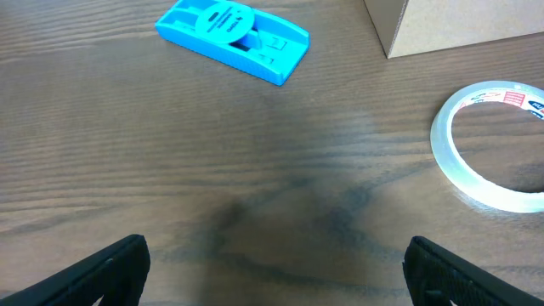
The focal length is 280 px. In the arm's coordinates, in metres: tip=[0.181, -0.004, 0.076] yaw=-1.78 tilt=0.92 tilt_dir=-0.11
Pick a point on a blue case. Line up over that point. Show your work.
Blue case: at (225, 30)
Spot straight below the gripper: (289, 268)
Error right in the picture ≈ -0.050 m
Error up in the picture ≈ 0.187 m
Picture right, in the arm's axes = (cos(yaw), sin(yaw)) = (cos(-1.78), sin(-1.78)) = (-0.208, -0.978)
Picture up, in the arm's axes = (-sin(yaw), cos(yaw)) = (0.978, -0.208)
Move = error right × picture right + error up × picture up = -0.050 × (-0.208, -0.978) + 0.187 × (0.978, -0.208) = (0.193, 0.010) m
Target = tip + move = (0.181, -0.004) + (0.193, 0.010) = (0.374, 0.006) m
Length of the move = √(0.193² + 0.010²) = 0.193 m
Already lined up (within 0.02 m)? 0.193 ≥ 0.02, so no
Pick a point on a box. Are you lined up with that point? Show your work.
Box: at (422, 25)
Spot straight below the gripper: (289, 268)
Error right in the picture ≈ 0.108 m
Error up in the picture ≈ 0.171 m
Picture right, in the arm's axes = (cos(yaw), sin(yaw)) = (cos(-1.78), sin(-1.78)) = (-0.208, -0.978)
Picture up, in the arm's axes = (-sin(yaw), cos(yaw)) = (0.978, -0.208)
Move = error right × picture right + error up × picture up = 0.108 × (-0.208, -0.978) + 0.171 × (0.978, -0.208) = (0.145, -0.141) m
Target = tip + move = (0.181, -0.004) + (0.145, -0.141) = (0.326, -0.145) m
Length of the move = √(0.145² + (-0.141)²) = 0.202 m
Lined up (within 0.02 m)? 0.202 ≥ 0.02, so no
